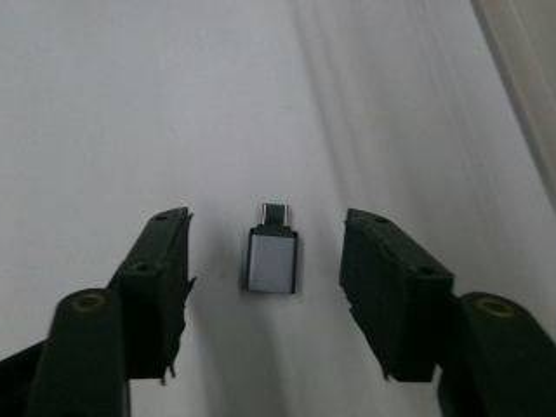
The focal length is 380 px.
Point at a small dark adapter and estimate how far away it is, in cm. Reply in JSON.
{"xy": [273, 238], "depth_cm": 11.2}
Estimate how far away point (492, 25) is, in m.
0.13
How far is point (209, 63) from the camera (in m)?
0.13
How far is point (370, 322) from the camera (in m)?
0.08
